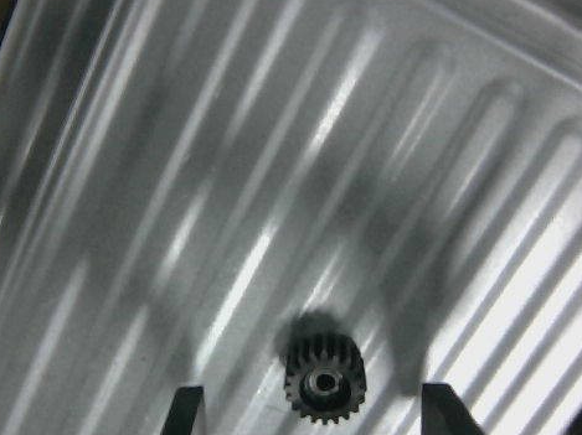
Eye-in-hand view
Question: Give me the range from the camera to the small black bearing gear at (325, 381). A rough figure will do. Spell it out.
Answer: Fifteen centimetres.

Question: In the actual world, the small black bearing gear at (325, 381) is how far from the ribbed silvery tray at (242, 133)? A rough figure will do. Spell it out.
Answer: Seven centimetres.

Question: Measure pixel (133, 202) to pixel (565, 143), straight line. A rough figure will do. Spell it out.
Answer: Eleven centimetres.

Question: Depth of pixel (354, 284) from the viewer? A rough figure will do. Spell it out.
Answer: Sixteen centimetres.

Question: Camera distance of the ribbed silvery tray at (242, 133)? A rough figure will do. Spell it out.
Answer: Fifteen centimetres.

